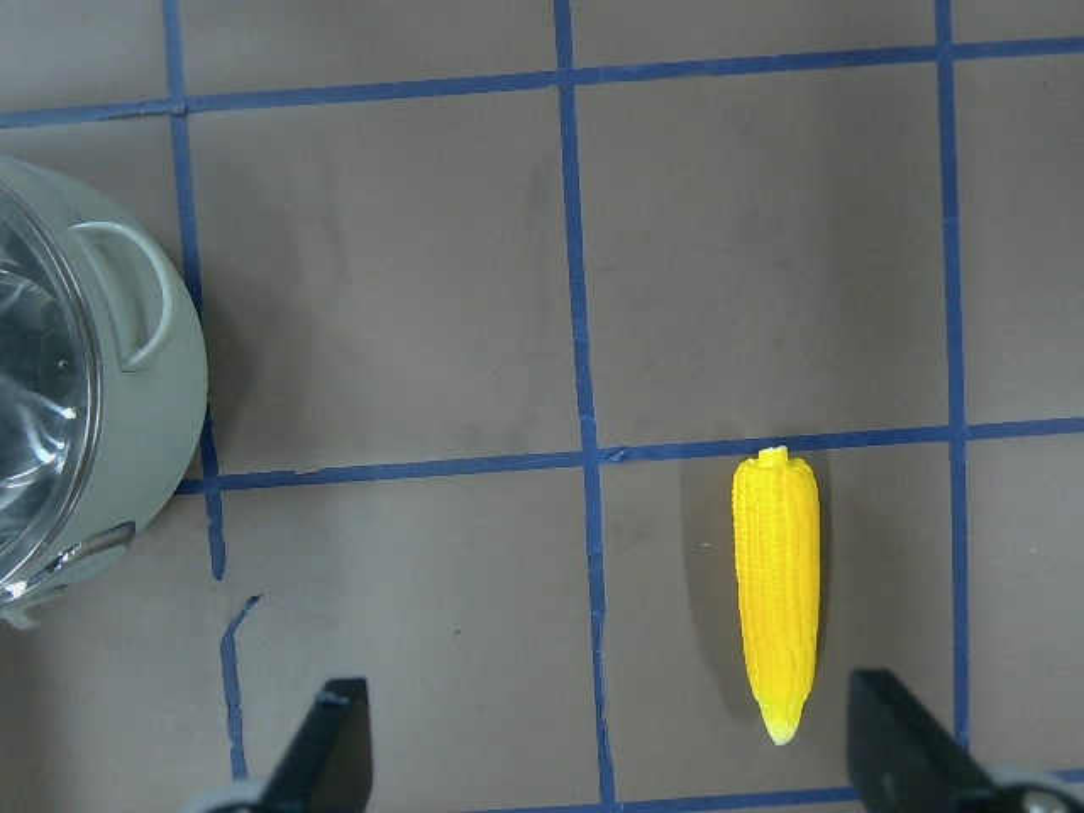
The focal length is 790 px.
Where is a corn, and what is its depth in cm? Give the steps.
Position in the image: (776, 512)
Opposite edges: (772, 449), (787, 740)
Apparent span = √((787 - 772)² + (740 - 449)²) = 291 px
Physical span ≈ 18.4 cm
Depth = focal length · physical span / apparent span = 790 · 18.4 / 291 = 50.0 cm
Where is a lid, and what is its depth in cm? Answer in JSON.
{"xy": [46, 351], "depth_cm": 45.7}
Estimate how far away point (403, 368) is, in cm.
49.9
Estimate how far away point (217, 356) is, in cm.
49.8
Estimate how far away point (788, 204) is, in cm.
49.0
